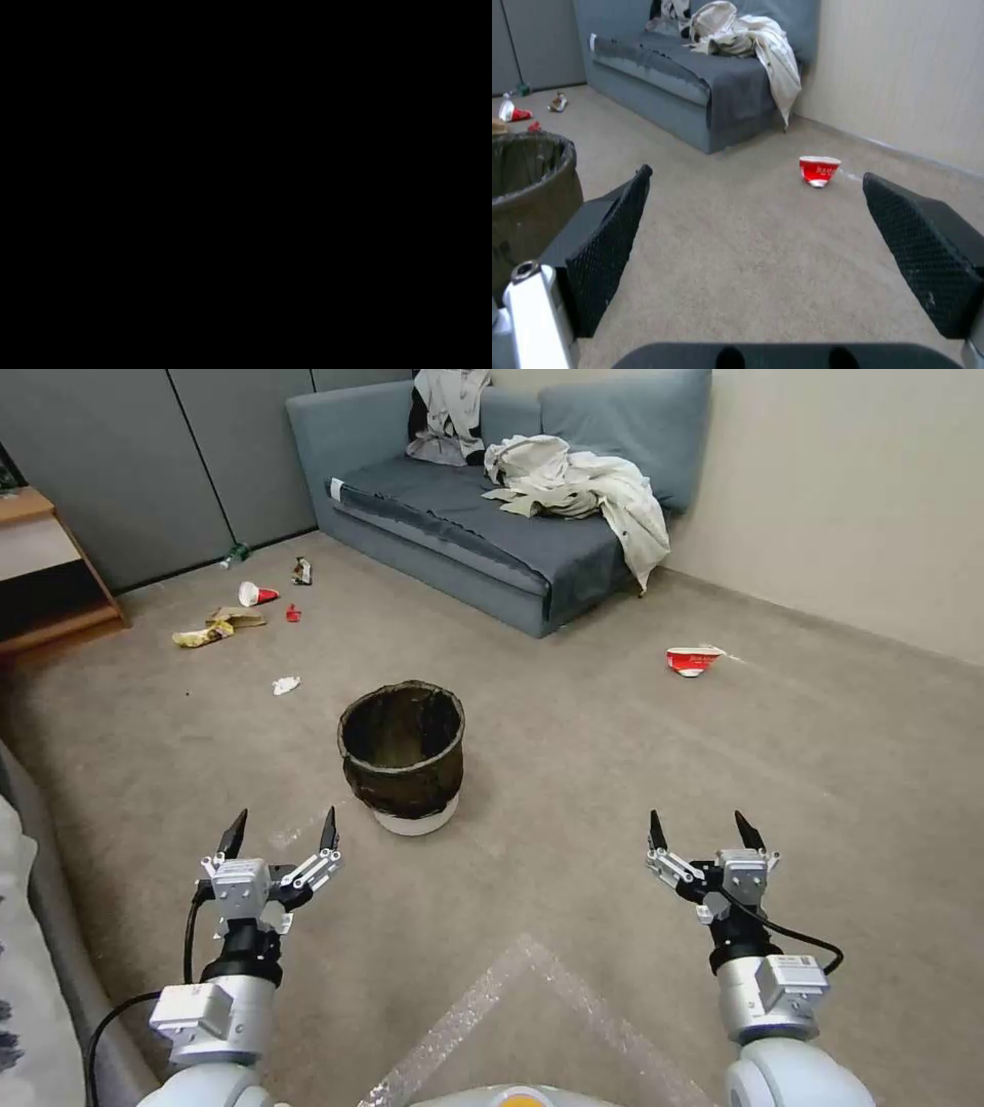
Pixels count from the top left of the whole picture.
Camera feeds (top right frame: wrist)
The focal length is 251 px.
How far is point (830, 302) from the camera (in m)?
0.57
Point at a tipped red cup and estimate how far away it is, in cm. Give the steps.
Position in the image: (819, 169)
Edges: (801, 171), (834, 172)
Span in pixels = √((834 − 801)² + (172 − 171)²) = 33 px
True span ≈ 12.9 cm
Depth = focal length × true span / span in pixels = 251 × 12.9 / 33 = 98.1 cm
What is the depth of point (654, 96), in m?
1.29
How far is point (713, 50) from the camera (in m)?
1.26
